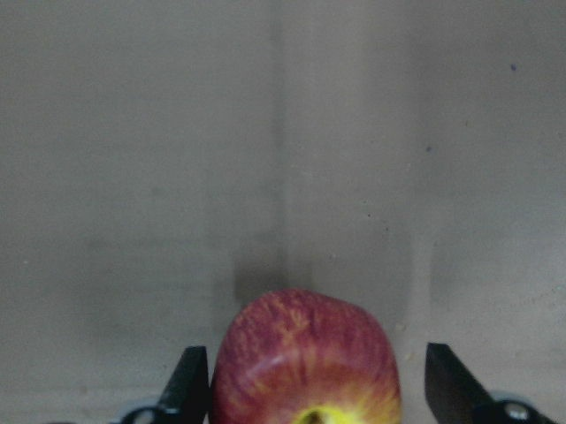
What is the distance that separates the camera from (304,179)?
0.169 m

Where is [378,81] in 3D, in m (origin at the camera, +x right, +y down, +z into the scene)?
(0.038, -0.054, 0.167)

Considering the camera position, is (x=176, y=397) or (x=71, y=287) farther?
(x=71, y=287)

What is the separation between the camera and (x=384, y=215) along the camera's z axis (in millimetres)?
173

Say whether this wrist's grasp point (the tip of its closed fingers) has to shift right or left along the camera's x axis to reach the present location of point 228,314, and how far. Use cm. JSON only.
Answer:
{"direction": "left", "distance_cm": 3.6}

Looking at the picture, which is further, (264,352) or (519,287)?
(519,287)

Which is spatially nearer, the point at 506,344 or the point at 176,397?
the point at 176,397

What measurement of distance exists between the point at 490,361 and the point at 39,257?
0.199 metres

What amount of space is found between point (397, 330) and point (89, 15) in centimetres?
18.0

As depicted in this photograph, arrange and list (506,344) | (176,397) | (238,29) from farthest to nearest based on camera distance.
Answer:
(506,344)
(238,29)
(176,397)

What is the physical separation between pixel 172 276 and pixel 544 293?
0.162 m

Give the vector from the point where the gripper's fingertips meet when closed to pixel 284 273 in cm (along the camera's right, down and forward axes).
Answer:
(-1.2, -3.2, 1.3)

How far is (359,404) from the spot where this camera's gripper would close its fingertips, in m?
0.046

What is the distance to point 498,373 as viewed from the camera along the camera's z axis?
0.184 m

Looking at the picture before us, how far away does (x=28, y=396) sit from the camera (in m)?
0.175

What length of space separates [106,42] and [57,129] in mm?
39

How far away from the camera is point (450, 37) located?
167 mm

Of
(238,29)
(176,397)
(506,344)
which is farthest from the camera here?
(506,344)

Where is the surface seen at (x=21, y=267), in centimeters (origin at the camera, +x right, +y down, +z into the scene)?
(-10.8, 2.2, 16.8)

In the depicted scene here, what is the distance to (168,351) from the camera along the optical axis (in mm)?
175

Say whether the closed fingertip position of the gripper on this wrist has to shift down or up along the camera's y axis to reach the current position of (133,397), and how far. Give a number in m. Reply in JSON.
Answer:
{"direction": "down", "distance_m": 0.022}

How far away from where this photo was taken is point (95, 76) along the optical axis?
0.161 metres

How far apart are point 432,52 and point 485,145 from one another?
44mm

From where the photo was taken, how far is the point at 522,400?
186 mm

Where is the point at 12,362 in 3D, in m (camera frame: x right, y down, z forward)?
(-0.115, 0.063, 0.173)

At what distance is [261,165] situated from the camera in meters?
0.168

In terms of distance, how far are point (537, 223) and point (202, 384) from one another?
152 mm
